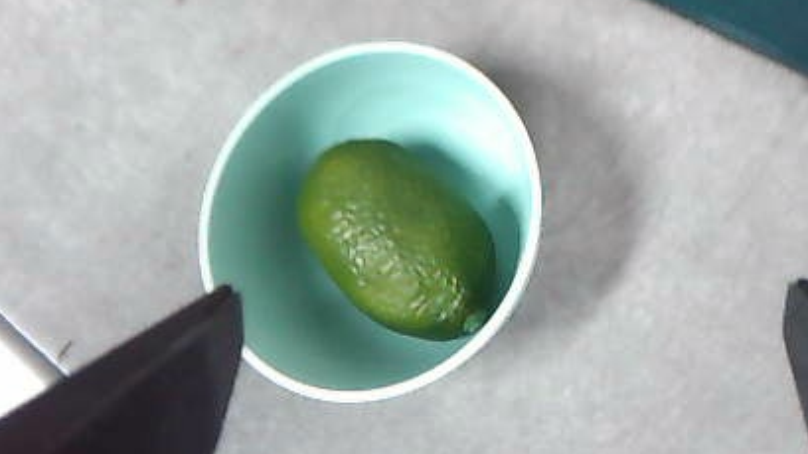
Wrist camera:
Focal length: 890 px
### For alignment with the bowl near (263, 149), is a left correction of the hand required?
Yes

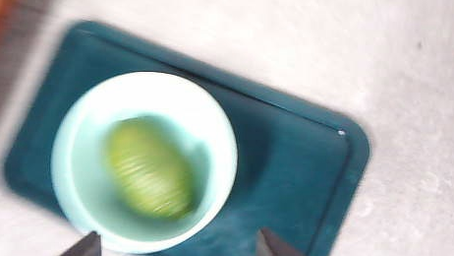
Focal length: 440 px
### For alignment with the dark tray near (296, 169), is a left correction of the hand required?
No

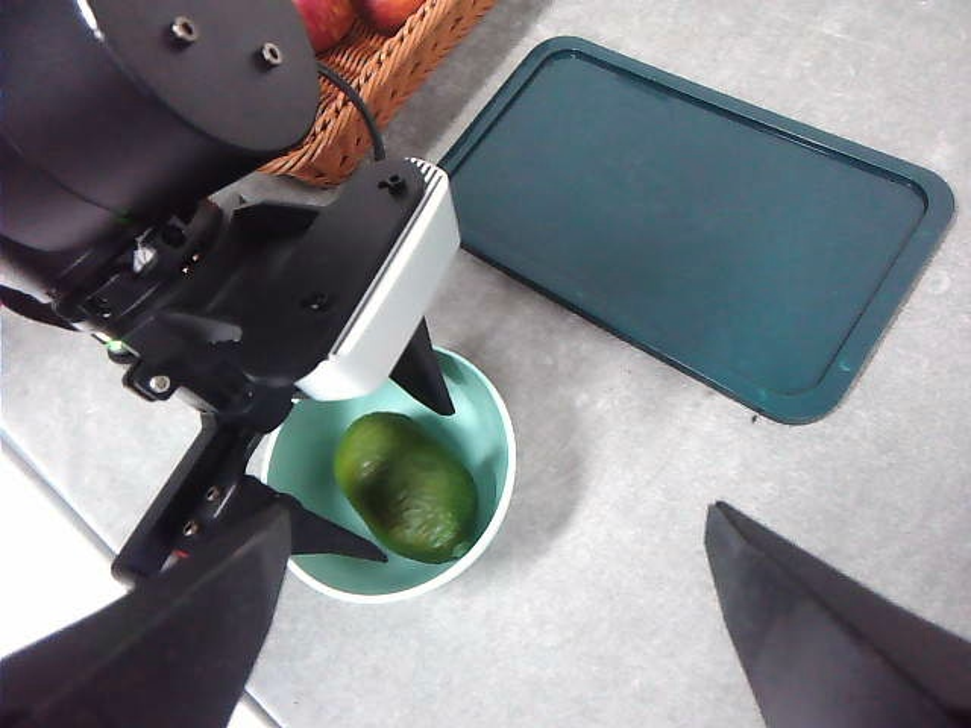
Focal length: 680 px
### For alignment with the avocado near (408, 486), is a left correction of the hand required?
Yes

